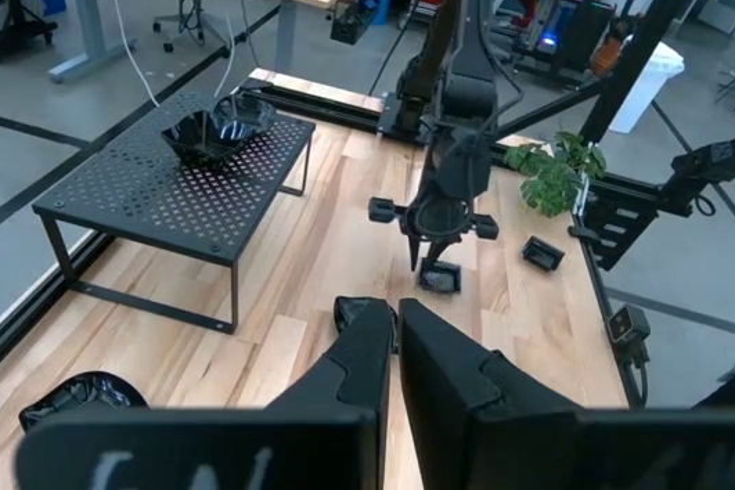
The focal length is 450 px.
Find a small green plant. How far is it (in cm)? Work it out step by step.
Location: (552, 186)
Endpoints: (520, 186), (603, 156)
Size in pixels = sqrt((603 - 520)^2 + (186 - 156)^2) = 88 px
Physical size: about 16.7 cm
Depth = focal length * physical size / size in pixels = 450 * 16.7 / 88 = 85.4 cm
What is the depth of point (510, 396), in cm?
6.1
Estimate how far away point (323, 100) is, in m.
1.009
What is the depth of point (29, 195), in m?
1.799
